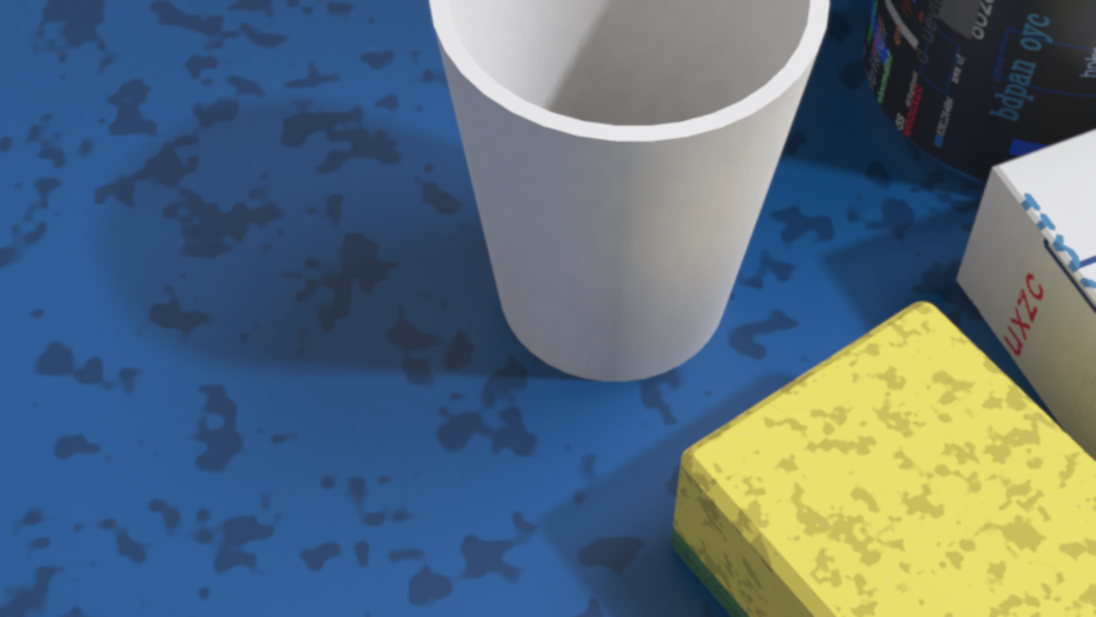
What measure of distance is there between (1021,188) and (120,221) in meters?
0.180

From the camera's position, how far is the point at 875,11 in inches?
14.77

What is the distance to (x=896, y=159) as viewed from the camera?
0.379m

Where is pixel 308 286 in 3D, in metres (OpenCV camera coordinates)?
(-0.048, -0.004, 0.359)

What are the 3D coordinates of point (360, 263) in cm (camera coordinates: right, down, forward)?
(-3.8, -0.9, 36.3)

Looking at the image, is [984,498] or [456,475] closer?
[984,498]

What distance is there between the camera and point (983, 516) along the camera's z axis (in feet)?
0.962

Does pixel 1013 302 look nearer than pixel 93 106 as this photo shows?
Yes

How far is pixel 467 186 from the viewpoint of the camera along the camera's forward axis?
0.374 m

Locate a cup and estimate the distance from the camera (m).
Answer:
(622,202), 0.289 m

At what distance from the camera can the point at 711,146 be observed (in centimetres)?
27.9

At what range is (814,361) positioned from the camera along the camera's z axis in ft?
1.146

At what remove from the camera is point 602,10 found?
332mm

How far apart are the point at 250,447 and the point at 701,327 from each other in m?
0.088

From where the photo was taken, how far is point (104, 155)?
37.9cm

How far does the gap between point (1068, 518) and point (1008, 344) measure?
0.204 ft

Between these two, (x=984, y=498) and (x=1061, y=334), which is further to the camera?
(x=1061, y=334)

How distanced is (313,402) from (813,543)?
4.13 inches
